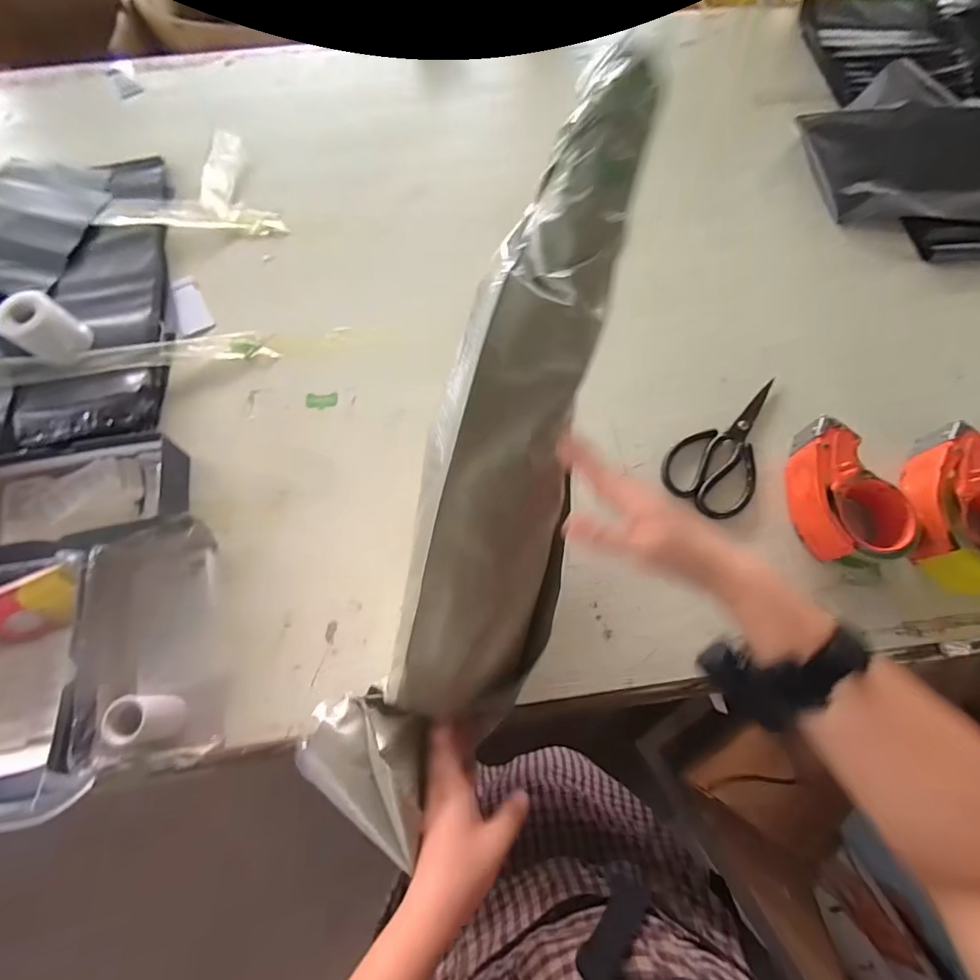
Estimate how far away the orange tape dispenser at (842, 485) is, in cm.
53.1
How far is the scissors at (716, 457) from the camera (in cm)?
58.5
